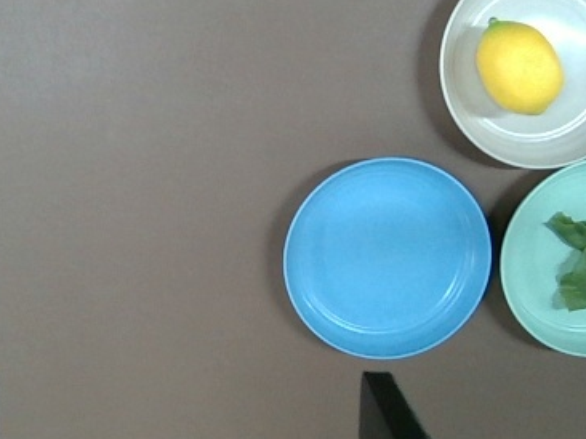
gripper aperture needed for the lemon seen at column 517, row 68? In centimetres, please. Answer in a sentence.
The lemon seen at column 517, row 68 is roughly 8.3 centimetres across.
